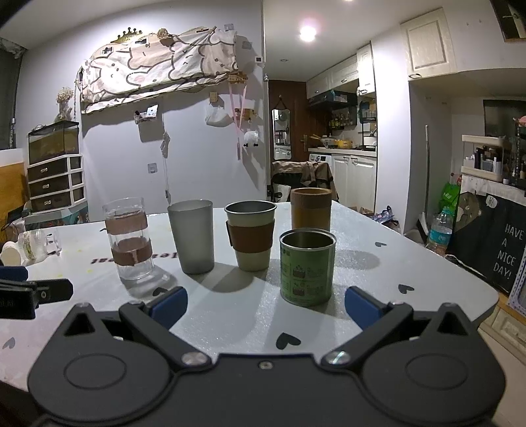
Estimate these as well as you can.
> Answer true or false: the grey tumbler is to the left of the brown cylinder cup.
True
> Cutting a strip off one side of this photo to lose the grey tumbler but keep the brown cylinder cup, which side should I cut, right or left?
Left
